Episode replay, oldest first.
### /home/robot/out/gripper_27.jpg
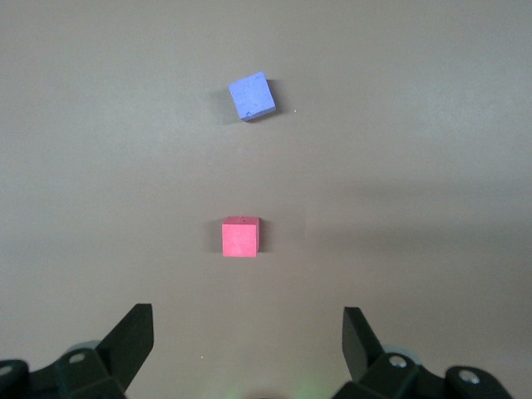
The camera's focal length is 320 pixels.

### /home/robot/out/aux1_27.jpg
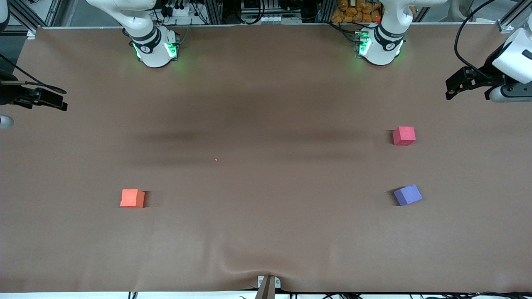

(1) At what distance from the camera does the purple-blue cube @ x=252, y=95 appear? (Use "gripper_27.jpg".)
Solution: approximately 51.9 centimetres
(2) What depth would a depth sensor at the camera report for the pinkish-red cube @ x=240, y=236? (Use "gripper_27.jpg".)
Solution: approximately 56.2 centimetres
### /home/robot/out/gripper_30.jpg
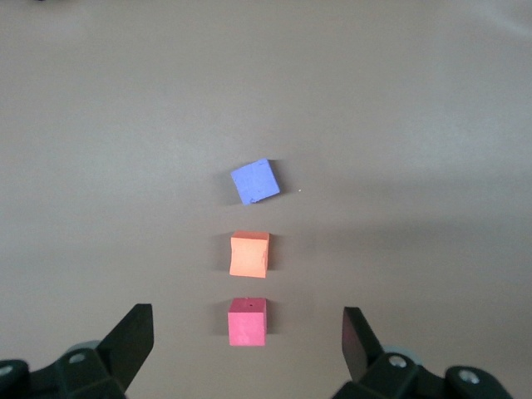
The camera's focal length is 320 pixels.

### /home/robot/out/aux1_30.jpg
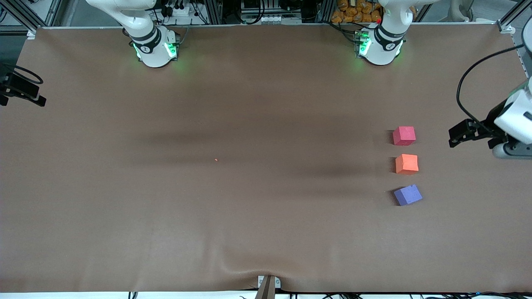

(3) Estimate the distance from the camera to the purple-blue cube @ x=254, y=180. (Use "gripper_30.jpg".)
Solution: approximately 50.9 centimetres
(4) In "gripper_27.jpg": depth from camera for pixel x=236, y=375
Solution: approximately 67.7 centimetres
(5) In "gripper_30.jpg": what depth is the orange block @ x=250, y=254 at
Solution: approximately 52.0 centimetres
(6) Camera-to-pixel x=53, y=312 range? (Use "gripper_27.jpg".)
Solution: approximately 67.0 centimetres
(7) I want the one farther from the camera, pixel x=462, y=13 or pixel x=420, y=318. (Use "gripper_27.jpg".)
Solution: pixel x=420, y=318
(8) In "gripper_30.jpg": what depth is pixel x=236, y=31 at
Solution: approximately 54.3 centimetres
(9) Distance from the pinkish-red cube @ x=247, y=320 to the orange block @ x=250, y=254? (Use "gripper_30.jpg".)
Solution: approximately 11.4 centimetres
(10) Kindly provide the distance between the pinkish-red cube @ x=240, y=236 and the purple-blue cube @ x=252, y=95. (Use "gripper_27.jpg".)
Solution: approximately 23.6 centimetres
